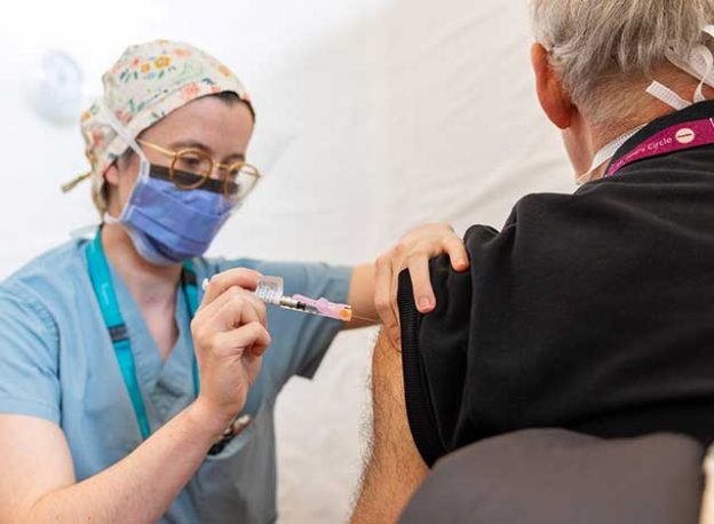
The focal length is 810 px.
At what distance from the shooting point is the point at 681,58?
2.91ft

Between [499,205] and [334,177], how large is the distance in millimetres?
528

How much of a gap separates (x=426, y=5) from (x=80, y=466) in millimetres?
1446

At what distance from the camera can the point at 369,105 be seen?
7.57ft

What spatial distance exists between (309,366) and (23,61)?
3.74ft

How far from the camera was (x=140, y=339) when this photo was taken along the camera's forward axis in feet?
4.96

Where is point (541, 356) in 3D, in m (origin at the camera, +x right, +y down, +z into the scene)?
(0.18, 0.09, 0.77)

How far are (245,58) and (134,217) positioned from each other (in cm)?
90

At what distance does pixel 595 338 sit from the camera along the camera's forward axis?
77 cm

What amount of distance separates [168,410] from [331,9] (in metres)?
1.27

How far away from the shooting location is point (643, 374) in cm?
74

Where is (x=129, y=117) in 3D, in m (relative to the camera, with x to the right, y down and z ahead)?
(-0.43, -0.27, 1.52)

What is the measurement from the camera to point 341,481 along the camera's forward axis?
7.27 feet

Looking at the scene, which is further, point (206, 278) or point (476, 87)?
point (476, 87)

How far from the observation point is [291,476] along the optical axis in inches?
89.0

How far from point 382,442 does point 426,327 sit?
0.17 m

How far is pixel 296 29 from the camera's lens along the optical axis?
2279 mm

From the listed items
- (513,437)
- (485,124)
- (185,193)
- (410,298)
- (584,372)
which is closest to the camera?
(513,437)

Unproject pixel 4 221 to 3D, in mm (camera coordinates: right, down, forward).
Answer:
(-920, -106, 2113)

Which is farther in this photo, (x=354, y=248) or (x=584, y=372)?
(x=354, y=248)

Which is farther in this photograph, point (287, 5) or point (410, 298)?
point (287, 5)

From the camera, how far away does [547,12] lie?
0.97m

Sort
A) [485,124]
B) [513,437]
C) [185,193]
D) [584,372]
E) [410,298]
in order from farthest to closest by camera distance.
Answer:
[485,124] > [185,193] > [410,298] > [584,372] > [513,437]
